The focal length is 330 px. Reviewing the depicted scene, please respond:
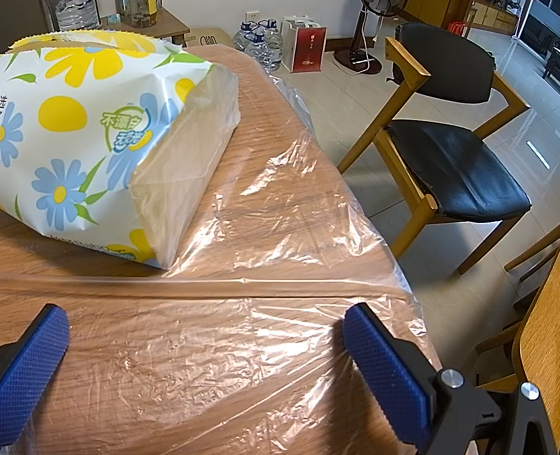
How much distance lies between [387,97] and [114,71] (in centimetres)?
202.5

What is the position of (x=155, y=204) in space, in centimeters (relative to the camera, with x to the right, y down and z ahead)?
(-3.9, -0.7, 9.8)

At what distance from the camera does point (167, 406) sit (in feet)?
0.30

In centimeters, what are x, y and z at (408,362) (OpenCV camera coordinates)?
(3.7, 3.6, 8.1)

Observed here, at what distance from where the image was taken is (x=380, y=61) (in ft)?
6.85

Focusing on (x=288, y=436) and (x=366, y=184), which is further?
(x=366, y=184)

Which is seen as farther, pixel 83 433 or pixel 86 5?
pixel 86 5

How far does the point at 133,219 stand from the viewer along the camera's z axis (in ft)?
0.31

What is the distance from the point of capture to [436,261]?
1209 millimetres

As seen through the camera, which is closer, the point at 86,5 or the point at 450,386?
the point at 450,386

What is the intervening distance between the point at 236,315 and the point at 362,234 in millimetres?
66

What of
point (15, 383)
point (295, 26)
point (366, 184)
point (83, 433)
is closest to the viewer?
point (15, 383)

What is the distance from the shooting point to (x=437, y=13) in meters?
2.62

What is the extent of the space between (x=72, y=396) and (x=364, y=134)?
108.3cm

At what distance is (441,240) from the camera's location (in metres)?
1.27

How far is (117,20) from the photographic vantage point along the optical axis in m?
1.07

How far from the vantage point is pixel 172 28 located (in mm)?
1071

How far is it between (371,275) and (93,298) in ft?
0.36

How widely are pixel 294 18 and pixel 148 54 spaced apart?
1.96 meters

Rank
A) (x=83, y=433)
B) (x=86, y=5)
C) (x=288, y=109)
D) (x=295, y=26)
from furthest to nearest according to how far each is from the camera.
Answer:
1. (x=295, y=26)
2. (x=86, y=5)
3. (x=288, y=109)
4. (x=83, y=433)

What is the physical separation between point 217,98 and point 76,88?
0.180ft

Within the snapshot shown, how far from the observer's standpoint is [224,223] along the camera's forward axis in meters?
0.13

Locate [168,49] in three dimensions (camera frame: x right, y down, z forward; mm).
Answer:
(-37, -64, 101)
